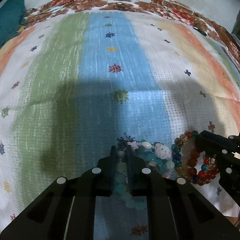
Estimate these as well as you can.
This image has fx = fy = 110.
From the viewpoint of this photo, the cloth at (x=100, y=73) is 0.16m away.
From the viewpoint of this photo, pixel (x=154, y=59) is 0.18m away.
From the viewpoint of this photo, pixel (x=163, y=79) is 0.16m away.
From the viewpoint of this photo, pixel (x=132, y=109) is 0.14m away.
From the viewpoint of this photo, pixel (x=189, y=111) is 0.14m away.
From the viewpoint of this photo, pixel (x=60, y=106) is 0.13m away.
